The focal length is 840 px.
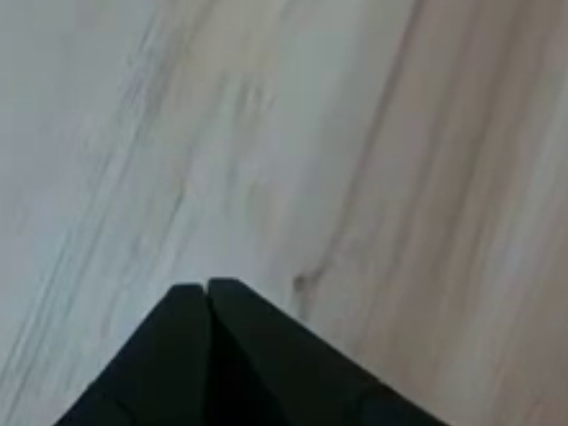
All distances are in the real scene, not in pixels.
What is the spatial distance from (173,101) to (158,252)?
34 mm

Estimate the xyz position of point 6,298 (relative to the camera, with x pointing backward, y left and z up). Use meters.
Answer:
(-0.176, 0.061, -0.019)

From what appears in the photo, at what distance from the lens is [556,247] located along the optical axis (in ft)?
0.58

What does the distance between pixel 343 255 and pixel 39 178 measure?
0.224 feet

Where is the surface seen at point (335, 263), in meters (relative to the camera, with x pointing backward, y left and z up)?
(-0.176, -0.009, -0.010)

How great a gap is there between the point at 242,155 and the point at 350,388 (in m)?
0.11

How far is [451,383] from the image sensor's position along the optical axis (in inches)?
6.73

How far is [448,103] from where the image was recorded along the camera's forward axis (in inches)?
7.18

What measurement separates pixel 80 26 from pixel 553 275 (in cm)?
11.4

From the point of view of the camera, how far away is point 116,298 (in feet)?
0.58

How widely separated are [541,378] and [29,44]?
5.11 inches

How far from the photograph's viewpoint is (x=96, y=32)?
7.42 inches

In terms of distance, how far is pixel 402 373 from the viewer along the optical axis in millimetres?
171

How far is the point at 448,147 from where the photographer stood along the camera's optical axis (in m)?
0.18

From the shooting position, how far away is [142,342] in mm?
85

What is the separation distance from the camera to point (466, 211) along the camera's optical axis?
17.8 cm

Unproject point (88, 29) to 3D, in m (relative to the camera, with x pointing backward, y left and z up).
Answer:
(-0.189, 0.046, 0.043)
